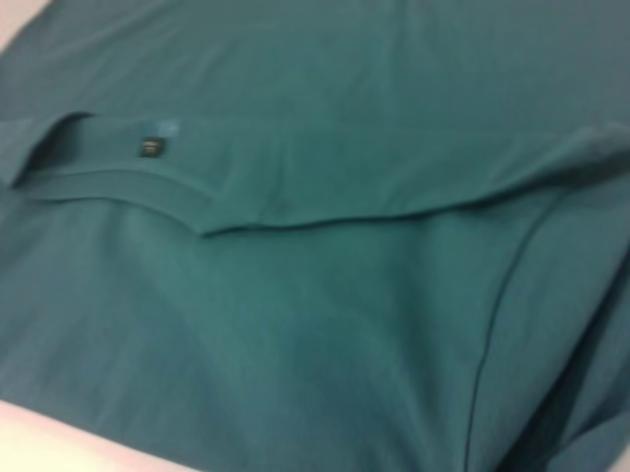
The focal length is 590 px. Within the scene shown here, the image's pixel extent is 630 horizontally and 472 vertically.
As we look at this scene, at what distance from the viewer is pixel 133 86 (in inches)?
16.31

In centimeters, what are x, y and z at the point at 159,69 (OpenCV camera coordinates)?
(-11.2, -11.7, 41.8)

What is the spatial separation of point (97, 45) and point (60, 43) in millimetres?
43

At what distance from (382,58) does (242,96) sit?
9.0cm

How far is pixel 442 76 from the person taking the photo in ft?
1.098

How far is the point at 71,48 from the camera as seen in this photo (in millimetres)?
468

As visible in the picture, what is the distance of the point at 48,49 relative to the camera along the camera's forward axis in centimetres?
48.0

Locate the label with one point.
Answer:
[151,148]

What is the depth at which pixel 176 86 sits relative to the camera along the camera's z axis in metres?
0.401

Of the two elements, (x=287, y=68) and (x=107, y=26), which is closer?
(x=287, y=68)

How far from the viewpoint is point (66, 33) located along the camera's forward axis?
0.486 m

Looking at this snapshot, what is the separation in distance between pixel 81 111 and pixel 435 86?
9.09 inches

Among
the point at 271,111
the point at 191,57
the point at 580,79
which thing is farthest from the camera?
the point at 191,57

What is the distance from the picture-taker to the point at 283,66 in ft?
1.248

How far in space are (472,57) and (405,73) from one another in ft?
0.125

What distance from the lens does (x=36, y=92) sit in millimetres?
449

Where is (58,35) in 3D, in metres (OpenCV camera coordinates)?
(-0.213, -0.164, 0.489)
